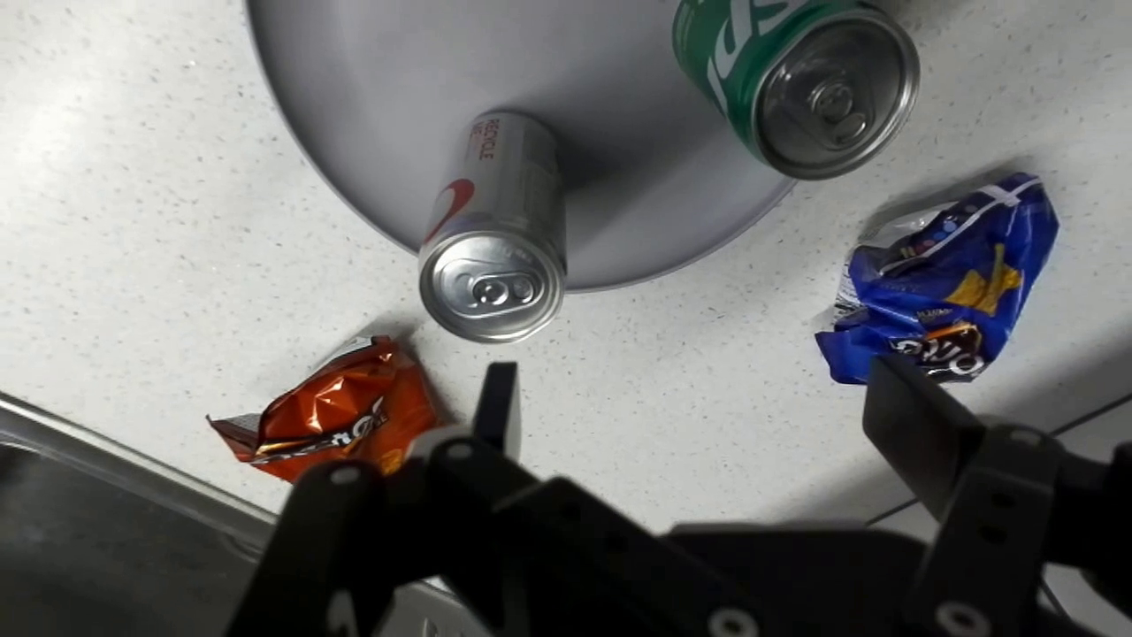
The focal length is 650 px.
Judging by the image, how wide do you think the can at 493,253 is? Answer: roughly 51 millimeters
Which lies at the greater depth: the grey plate at 386,69 or the red-orange chip bag at 355,412? Answer: the red-orange chip bag
For this image, determine the depth of the can at 493,253. Answer: roughly 228 millimeters
